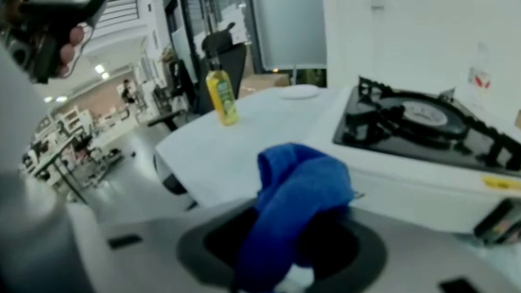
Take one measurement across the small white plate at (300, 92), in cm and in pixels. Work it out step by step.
True size ≈ 15.8 cm
Edge pixels: (280, 91), (318, 91)
Size in pixels = 318 - 280 = 38 px
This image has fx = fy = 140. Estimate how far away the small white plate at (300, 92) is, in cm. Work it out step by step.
Depth = focal length · true size / size in pixels = 140 · 15.8 / 38 = 58.2 cm
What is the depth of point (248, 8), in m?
1.373
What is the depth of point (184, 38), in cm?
230.3
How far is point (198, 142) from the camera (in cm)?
32.4
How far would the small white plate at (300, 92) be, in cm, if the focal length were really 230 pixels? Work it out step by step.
Depth = focal length · true size / size in pixels = 230 · 15.8 / 38 = 95.6 cm
